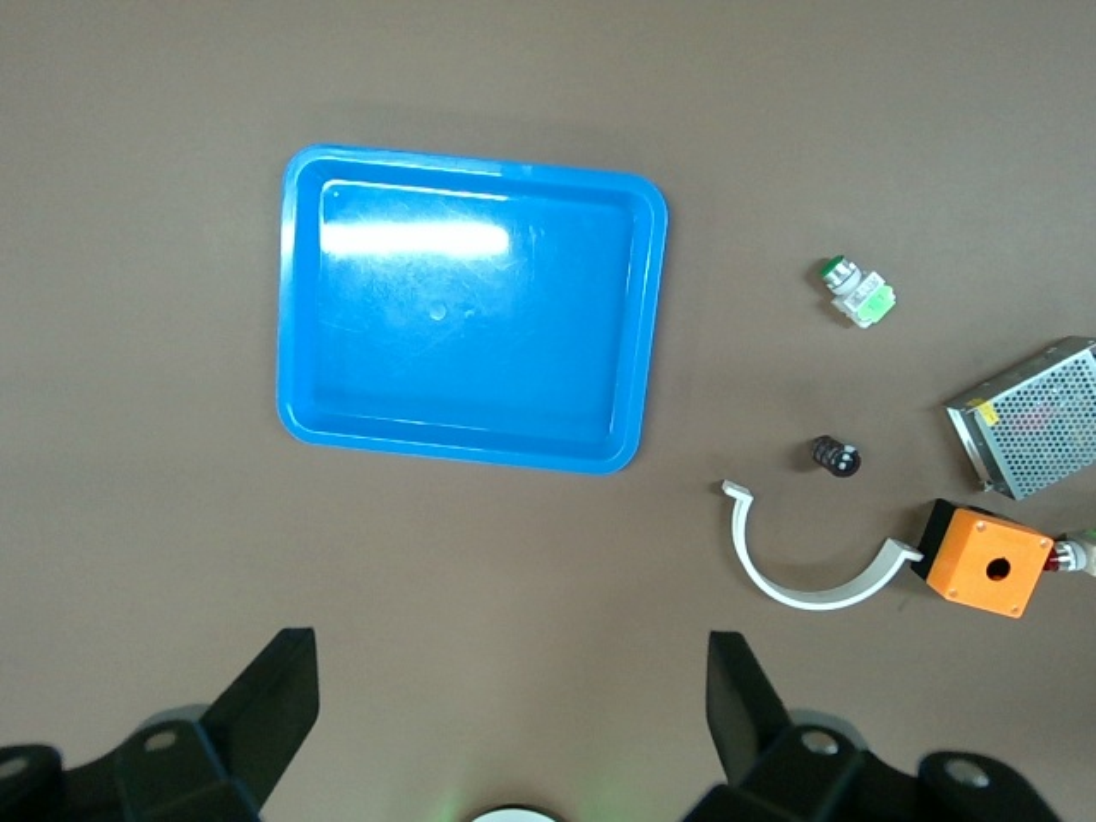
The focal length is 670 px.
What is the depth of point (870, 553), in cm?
64.4
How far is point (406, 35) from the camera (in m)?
0.567
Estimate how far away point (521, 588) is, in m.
0.660
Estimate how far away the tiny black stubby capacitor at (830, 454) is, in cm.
57.4
